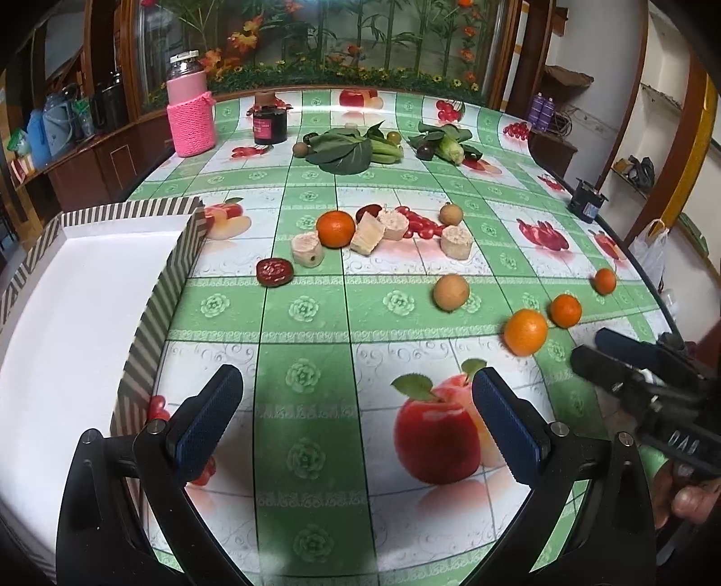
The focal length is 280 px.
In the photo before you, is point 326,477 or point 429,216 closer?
point 326,477

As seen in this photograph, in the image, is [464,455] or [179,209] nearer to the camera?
[464,455]

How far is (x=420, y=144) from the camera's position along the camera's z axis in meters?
0.402

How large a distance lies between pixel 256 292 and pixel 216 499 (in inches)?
5.70

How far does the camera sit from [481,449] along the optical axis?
134 millimetres

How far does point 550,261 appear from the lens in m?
0.262

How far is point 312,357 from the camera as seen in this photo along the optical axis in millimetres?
167

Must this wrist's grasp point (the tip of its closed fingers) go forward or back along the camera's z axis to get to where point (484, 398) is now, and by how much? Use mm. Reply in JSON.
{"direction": "back", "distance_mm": 34}

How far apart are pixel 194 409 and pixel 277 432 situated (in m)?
0.070

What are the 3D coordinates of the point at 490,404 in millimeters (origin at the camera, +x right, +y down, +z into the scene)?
(51, 42, 92)

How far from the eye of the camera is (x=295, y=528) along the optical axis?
3.93 inches

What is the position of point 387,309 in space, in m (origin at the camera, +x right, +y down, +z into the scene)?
(0.022, 0.011, 0.198)

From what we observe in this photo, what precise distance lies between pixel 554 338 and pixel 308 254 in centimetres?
21.7

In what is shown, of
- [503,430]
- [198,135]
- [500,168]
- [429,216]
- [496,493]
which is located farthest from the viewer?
[500,168]

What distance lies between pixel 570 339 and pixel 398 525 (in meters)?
0.205

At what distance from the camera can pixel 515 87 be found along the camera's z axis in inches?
43.30

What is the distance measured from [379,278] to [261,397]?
4.90 inches

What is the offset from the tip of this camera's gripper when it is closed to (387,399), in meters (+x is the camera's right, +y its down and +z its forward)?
(0.017, 0.026, 0.021)

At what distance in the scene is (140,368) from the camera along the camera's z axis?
0.392 ft

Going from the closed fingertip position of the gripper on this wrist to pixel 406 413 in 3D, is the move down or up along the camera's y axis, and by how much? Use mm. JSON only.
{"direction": "down", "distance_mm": 33}

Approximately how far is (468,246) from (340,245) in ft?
0.371

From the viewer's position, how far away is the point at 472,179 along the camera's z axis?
37.1 centimetres

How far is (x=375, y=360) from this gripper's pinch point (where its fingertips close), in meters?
0.041

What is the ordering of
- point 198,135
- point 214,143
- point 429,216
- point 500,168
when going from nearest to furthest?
point 429,216 < point 198,135 < point 214,143 < point 500,168

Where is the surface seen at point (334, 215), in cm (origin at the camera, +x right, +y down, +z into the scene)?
(-1.9, -6.6, 22.3)

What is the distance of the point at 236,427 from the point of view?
0.132 meters
